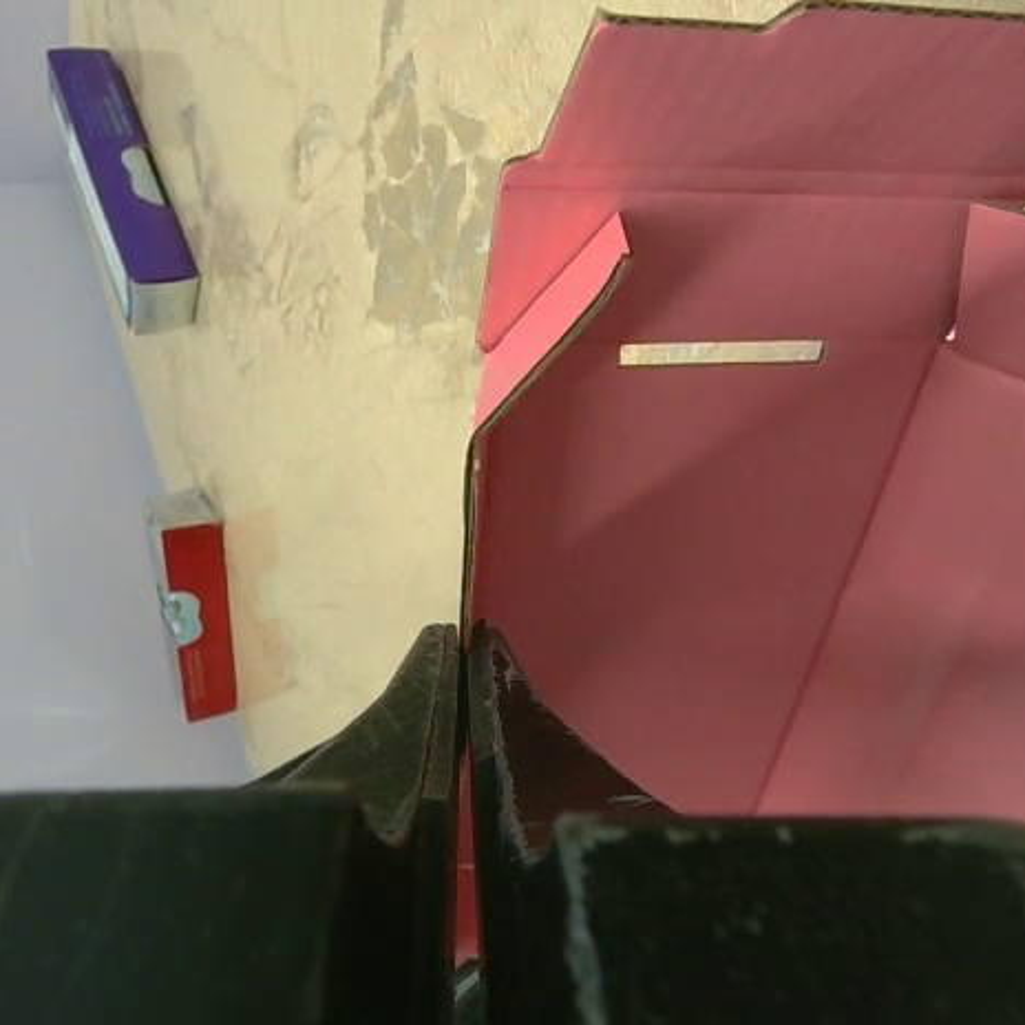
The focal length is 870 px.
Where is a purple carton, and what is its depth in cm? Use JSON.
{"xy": [151, 266], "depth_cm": 50.2}
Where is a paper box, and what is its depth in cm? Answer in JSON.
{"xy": [851, 579], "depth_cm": 16.9}
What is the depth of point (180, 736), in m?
0.730
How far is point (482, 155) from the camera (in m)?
0.243
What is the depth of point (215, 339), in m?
0.514
